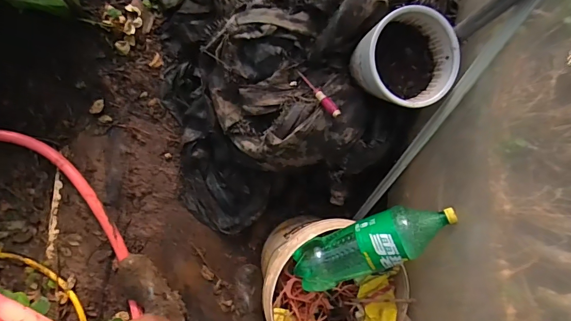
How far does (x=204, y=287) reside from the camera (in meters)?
1.087

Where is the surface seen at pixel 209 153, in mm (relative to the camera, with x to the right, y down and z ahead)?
(-214, -20, 1076)

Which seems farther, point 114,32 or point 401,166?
point 114,32

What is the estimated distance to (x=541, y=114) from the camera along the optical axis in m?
1.221

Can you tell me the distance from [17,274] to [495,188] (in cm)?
130.1

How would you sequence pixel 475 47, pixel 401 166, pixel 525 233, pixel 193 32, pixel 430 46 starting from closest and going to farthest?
1. pixel 475 47
2. pixel 430 46
3. pixel 401 166
4. pixel 193 32
5. pixel 525 233

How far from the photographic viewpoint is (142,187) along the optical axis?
107.8 cm

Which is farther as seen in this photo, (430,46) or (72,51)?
(72,51)

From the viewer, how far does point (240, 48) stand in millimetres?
847

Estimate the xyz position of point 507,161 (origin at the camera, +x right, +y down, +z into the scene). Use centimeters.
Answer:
(74.5, 0.4, 127.2)

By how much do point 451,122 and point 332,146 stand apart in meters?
0.249

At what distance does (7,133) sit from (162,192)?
1.378 ft

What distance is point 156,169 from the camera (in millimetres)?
1085

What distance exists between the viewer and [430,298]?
80.2 centimetres

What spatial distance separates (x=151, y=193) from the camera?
3.555ft

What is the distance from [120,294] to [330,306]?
23.18 inches

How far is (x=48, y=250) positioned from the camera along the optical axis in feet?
3.365

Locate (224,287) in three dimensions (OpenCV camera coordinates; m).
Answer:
(-0.176, 0.369, 1.101)

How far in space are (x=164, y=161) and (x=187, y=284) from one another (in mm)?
353

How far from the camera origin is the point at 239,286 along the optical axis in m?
1.091

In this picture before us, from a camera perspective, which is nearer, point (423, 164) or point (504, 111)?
point (423, 164)

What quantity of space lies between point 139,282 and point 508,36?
0.990 metres

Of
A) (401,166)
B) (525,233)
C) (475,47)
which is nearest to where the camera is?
(475,47)
